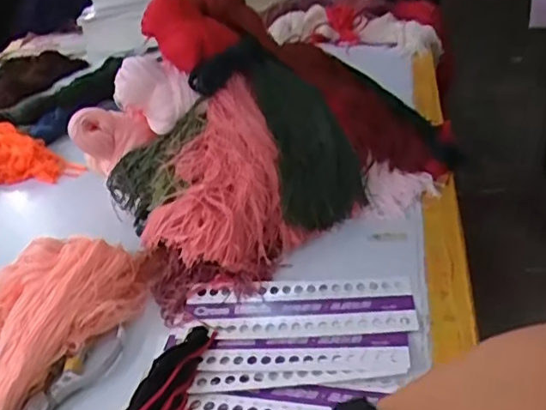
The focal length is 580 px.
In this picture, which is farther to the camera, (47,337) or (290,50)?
(290,50)

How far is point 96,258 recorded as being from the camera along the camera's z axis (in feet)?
2.108

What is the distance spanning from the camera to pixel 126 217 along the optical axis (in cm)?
81.7

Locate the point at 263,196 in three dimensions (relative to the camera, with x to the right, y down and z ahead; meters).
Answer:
(-0.011, -0.010, 0.692)

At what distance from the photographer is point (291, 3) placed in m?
1.864

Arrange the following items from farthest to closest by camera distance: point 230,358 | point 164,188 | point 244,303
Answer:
point 164,188
point 244,303
point 230,358

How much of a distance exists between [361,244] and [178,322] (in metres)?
0.242

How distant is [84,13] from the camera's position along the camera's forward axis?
69.13 inches

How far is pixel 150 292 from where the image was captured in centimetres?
66.0

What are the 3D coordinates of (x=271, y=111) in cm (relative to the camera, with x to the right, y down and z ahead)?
(-0.2, -12.1, 76.0)

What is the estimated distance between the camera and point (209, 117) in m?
0.741

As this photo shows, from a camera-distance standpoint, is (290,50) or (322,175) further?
(290,50)

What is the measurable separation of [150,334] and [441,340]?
0.296 m

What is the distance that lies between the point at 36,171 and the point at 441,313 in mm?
718

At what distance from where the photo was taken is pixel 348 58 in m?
1.796

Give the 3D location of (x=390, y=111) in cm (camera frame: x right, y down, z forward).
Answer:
(18.1, -14.5, 90.1)

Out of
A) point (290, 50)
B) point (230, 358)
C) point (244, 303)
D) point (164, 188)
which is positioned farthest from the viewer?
point (290, 50)

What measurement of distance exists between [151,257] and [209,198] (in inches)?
4.05

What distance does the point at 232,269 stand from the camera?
0.670 metres

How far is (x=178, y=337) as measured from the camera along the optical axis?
59.8 centimetres

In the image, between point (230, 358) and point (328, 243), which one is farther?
point (328, 243)

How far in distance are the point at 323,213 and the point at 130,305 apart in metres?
0.265

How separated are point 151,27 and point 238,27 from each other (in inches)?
4.85
